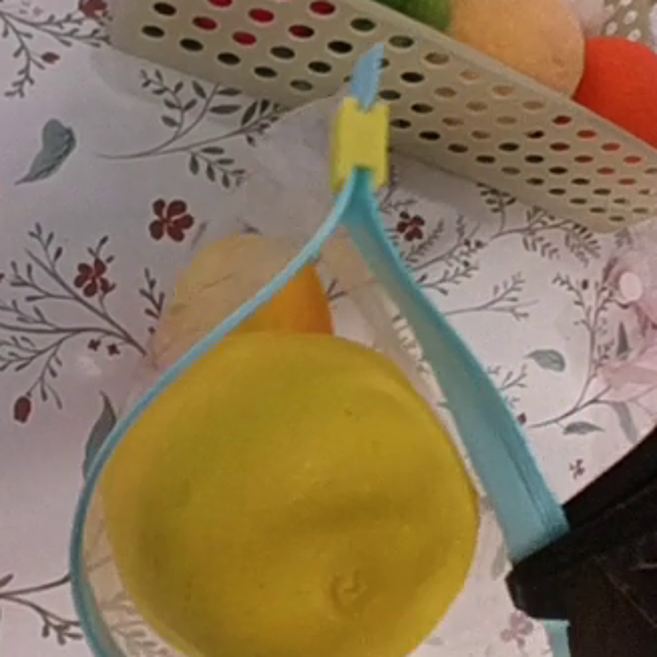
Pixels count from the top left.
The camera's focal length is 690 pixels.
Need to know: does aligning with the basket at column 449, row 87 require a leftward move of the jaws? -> No.
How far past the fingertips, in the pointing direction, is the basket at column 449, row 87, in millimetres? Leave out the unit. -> 178
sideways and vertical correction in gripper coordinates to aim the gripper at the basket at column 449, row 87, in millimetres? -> right by 59, up by 41
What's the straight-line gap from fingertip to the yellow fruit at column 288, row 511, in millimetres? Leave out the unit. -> 17
